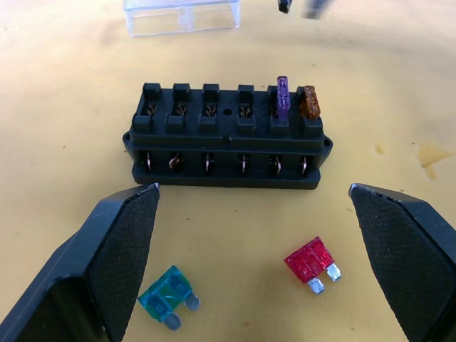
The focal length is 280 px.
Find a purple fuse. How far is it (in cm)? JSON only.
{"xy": [283, 95], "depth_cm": 13.5}
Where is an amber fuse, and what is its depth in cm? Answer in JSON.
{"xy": [310, 103], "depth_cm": 13.5}
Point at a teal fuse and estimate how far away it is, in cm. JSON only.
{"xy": [167, 295], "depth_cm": 11.3}
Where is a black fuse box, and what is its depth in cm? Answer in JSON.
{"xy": [224, 139], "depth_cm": 13.7}
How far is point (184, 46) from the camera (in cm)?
22.9
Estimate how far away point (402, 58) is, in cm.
21.5
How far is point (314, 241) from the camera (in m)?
0.126
